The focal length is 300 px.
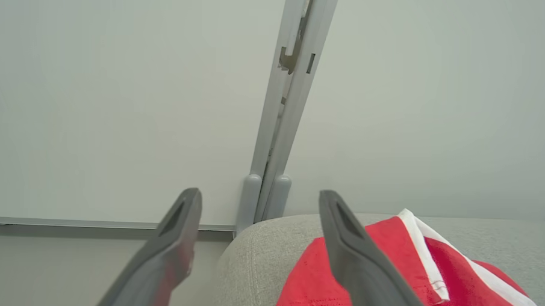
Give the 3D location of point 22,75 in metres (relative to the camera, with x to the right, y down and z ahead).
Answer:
(-0.406, -0.128, 0.449)

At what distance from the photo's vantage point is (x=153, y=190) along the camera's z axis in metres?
0.61

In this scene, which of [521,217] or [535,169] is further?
[521,217]

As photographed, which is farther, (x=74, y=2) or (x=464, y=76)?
(x=464, y=76)

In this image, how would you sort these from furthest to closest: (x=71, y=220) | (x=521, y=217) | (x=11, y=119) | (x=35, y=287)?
(x=521, y=217)
(x=71, y=220)
(x=35, y=287)
(x=11, y=119)

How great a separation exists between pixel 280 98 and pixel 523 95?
54.9 cm

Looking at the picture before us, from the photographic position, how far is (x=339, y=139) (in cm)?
64.7

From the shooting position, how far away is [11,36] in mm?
419

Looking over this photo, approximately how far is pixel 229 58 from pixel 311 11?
0.512ft

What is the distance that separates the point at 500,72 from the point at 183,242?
0.77 metres

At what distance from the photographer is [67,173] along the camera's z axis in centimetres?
55.1

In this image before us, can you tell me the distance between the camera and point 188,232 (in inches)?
3.50

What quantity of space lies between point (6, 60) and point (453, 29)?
764mm

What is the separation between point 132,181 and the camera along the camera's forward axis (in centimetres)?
59.3

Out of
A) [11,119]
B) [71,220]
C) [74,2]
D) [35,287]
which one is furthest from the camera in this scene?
[71,220]

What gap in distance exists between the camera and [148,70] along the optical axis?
1.617ft

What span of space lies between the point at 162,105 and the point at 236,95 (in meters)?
0.14

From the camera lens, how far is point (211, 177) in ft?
2.06

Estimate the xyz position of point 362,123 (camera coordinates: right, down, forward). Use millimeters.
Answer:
(187, -61, 637)

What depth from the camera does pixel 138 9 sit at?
17.55 inches

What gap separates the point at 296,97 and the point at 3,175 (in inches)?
23.33

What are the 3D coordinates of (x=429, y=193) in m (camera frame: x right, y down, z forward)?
(0.407, 0.106, 0.792)
